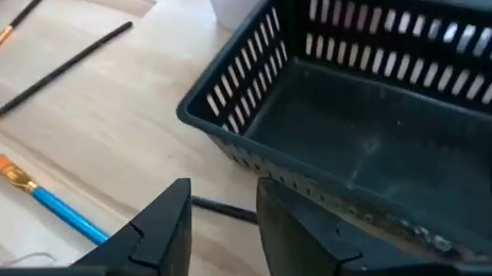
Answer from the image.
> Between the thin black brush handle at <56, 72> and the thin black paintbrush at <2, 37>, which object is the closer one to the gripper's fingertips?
thin black brush handle
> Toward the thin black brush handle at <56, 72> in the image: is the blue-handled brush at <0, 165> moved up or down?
up
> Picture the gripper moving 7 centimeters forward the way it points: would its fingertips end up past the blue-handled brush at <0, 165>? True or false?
false
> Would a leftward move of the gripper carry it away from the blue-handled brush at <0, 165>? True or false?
false
